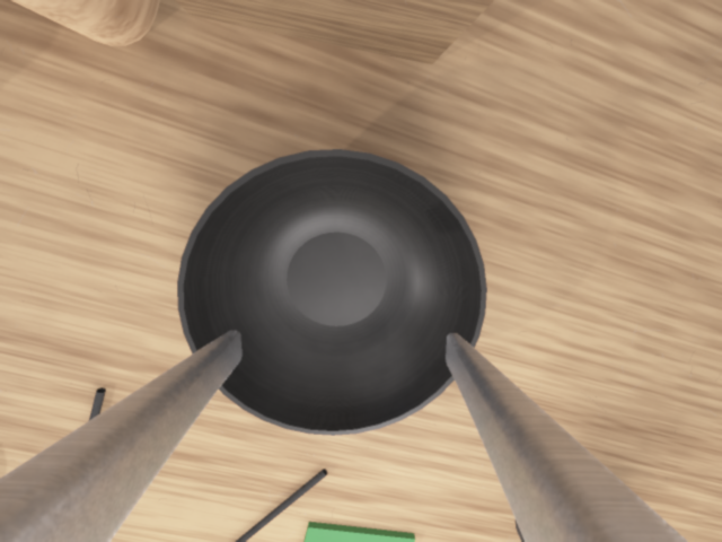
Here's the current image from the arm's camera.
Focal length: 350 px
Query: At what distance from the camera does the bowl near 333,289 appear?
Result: 22.4cm.
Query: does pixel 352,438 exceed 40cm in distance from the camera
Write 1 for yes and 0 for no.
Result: 0
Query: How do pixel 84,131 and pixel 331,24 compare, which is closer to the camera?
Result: Pixel 331,24.
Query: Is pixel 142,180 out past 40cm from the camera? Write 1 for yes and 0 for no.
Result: 0
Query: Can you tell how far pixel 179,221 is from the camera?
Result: 21.0cm.
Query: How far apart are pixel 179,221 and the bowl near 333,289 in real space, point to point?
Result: 10.1cm.
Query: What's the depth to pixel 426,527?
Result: 30.0cm.
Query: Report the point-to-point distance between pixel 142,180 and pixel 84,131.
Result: 3.7cm.
